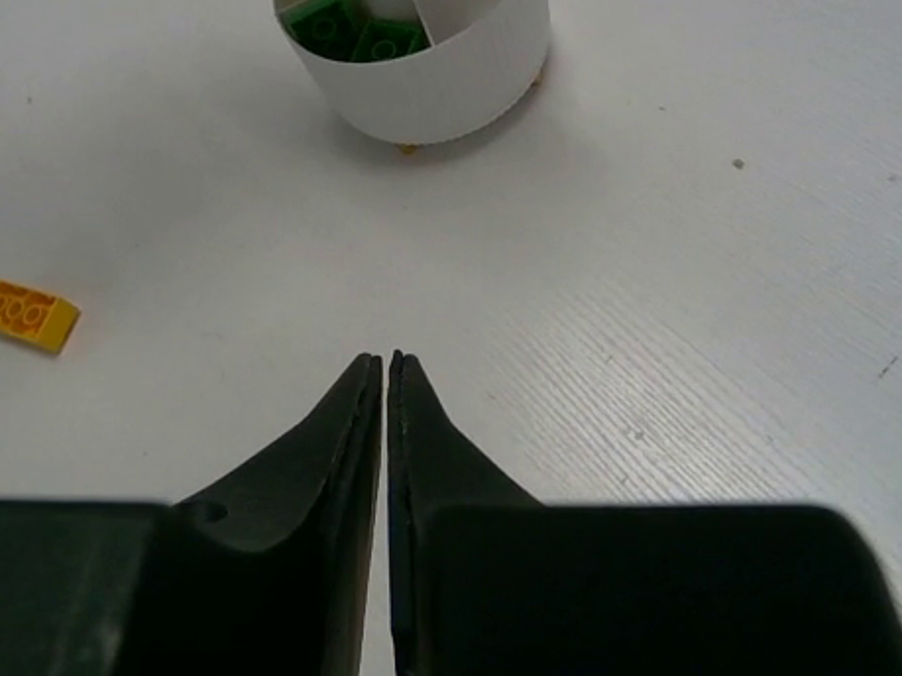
From the camera's view, is the claim 'the orange-yellow brick located at (40, 319) is not right of the green lego located at (386, 40)' mistaken?
Answer:
no
If the image is covered over from the bottom upward, is the orange-yellow brick located at (40, 319) hidden before the green lego located at (386, 40)?
Answer:
yes
If the image were displayed upside down on a monitor, which of the green lego located at (386, 40) or the orange-yellow brick located at (40, 319) would a viewer see further down the screen?
Answer:
the green lego
If the orange-yellow brick located at (40, 319) were shoved to the right across the picture, would it head toward the middle or the edge?
Answer:
the middle
